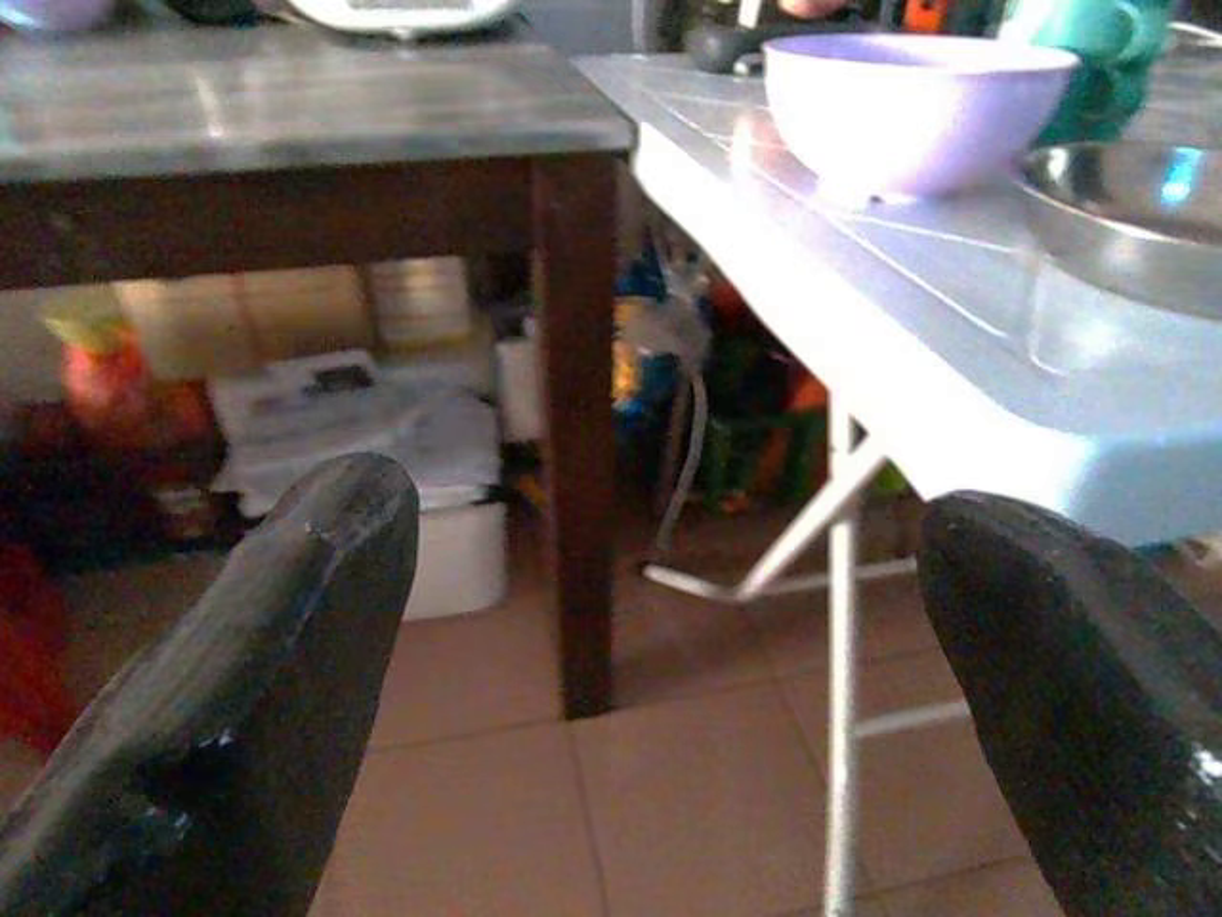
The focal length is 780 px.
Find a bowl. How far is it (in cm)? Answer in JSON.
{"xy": [892, 115], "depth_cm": 32.9}
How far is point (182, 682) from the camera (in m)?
0.06
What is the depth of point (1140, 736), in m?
0.06
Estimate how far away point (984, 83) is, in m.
0.31
